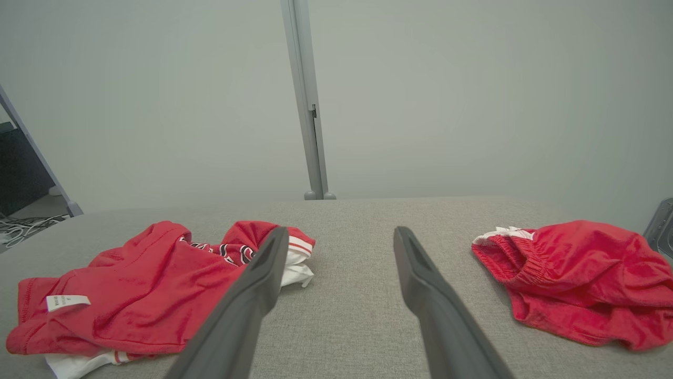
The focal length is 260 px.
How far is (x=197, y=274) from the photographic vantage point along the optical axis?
26.9 centimetres

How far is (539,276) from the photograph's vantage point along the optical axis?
0.767ft

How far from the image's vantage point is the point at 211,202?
0.902 metres

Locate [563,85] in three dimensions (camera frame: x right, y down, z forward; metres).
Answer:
(0.543, -0.296, 0.589)

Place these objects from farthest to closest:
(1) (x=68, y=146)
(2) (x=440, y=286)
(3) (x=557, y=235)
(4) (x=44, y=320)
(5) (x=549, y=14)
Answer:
(1) (x=68, y=146), (5) (x=549, y=14), (3) (x=557, y=235), (4) (x=44, y=320), (2) (x=440, y=286)

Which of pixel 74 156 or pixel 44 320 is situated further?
pixel 74 156

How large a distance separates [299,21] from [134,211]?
1.920 ft

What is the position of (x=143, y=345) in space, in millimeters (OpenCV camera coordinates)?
(-178, 126, 236)

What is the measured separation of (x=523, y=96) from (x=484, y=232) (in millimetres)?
462

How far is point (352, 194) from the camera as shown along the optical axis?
2.663 feet

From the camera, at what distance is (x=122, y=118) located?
794 millimetres

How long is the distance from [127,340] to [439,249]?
35.5 cm

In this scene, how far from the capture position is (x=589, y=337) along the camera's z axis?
8.58 inches

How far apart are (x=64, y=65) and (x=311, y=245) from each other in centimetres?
100.6

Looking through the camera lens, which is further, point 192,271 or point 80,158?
point 80,158

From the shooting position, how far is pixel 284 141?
77.2 cm

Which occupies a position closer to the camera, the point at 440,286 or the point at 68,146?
the point at 440,286

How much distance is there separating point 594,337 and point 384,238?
235mm

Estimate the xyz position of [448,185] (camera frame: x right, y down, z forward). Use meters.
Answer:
(0.332, -0.073, 0.752)

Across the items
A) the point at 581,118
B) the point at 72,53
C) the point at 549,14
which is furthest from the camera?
the point at 72,53

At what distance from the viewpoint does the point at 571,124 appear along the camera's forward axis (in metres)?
0.626

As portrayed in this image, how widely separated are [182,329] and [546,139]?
0.858m

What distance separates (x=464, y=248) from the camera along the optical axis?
34.2 centimetres
